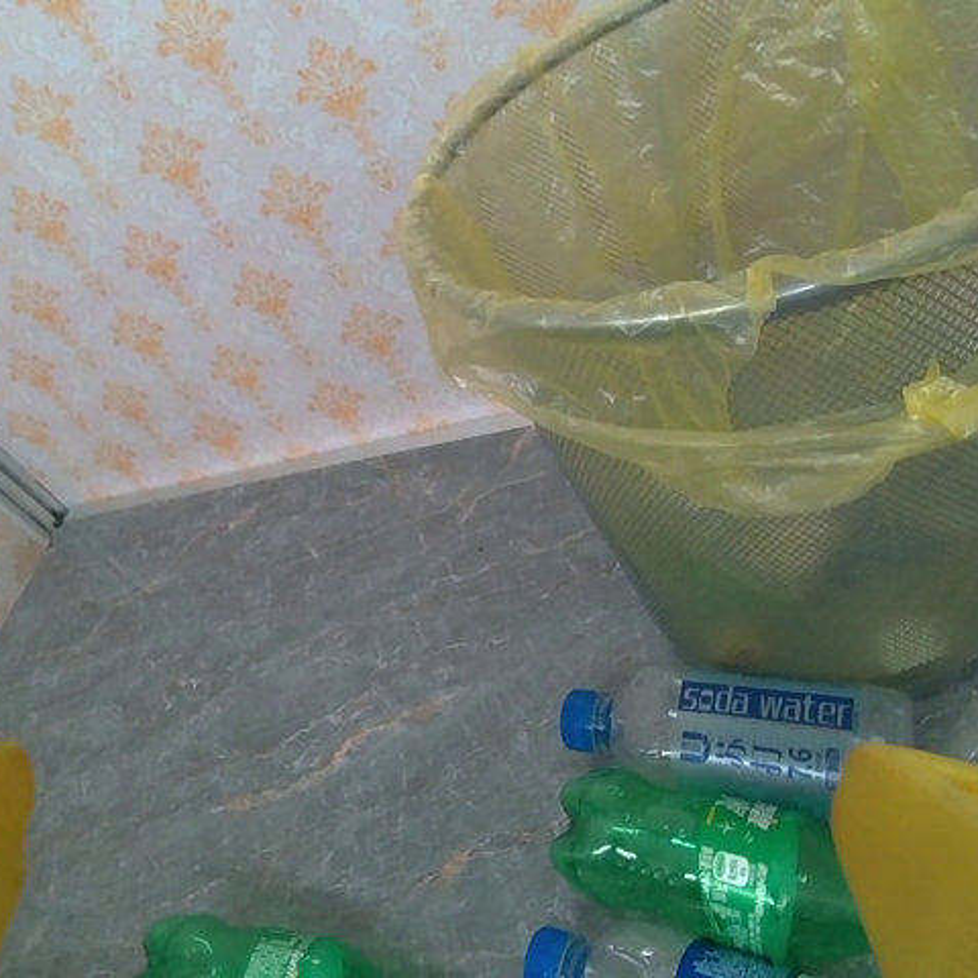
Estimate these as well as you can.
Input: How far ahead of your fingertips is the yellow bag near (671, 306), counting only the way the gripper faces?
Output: roughly 0.147 m
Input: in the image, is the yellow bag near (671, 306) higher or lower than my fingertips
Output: higher
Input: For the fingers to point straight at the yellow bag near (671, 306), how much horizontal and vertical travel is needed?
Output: right 0.064 m, up 0.021 m
